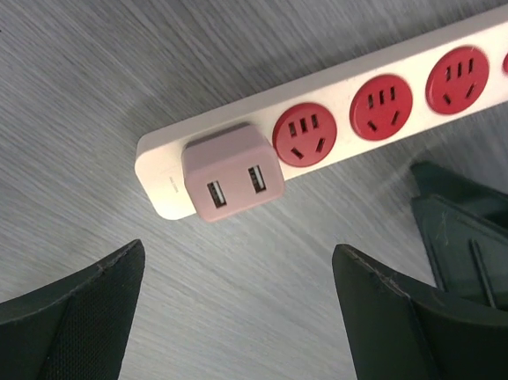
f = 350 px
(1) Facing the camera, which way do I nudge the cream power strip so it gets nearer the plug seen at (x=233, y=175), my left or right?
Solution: right
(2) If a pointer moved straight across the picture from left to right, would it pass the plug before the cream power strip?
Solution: yes
